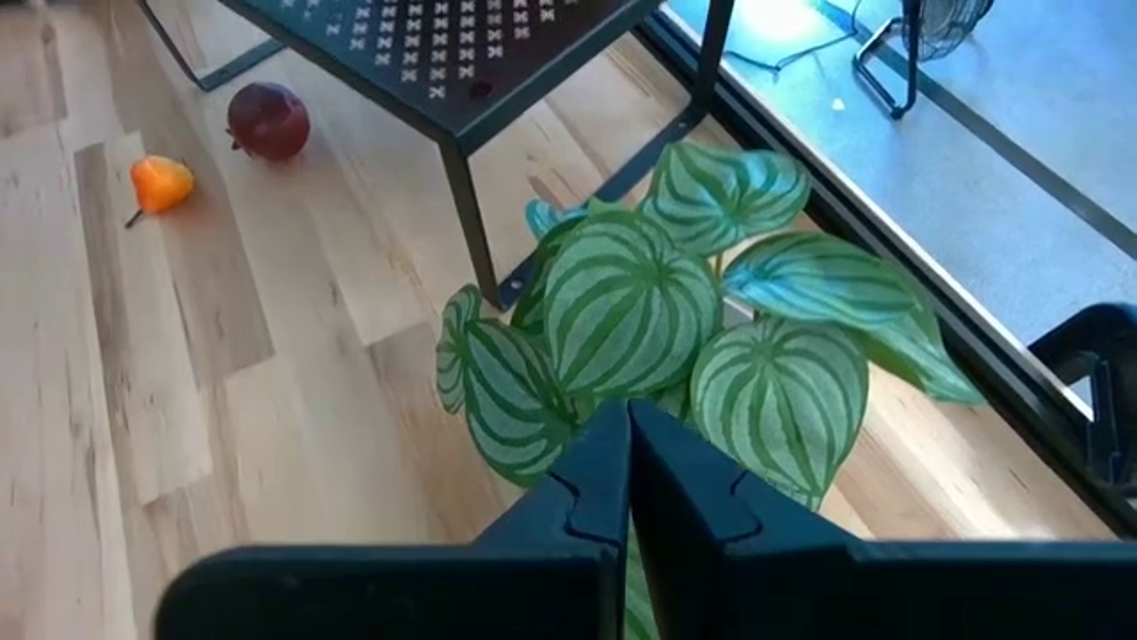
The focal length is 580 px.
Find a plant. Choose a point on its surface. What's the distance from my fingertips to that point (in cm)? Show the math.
Where the fingertips would meet: at (637, 418), depth ≈ 10.9 cm
Plant: at (613, 335), depth ≈ 18.2 cm
Ahead = object depth − fingertip depth = 18.2 − 10.9 = 7.3 cm
Right of the fingertips ≈ 0.0 cm
Down from the fingertips ≈ -1.4 cm
Distance = √(ahead² + right² + down²) = √(7.3² + 0.0² + (-1.4)²) = 7.4 cm
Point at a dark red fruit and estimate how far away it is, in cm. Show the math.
Location: (270, 127)
Edges: (258, 156), (278, 86)
Apparent size = √((278 − 258)² + (156 − 86)²) = 73 px
Real size ≈ 4.7 cm
Depth = focal length × real size ÷ apparent size = 580 × 4.7 ÷ 73 = 37.3 cm
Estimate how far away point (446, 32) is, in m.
0.240
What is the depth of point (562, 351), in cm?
18.7
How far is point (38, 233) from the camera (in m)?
0.365
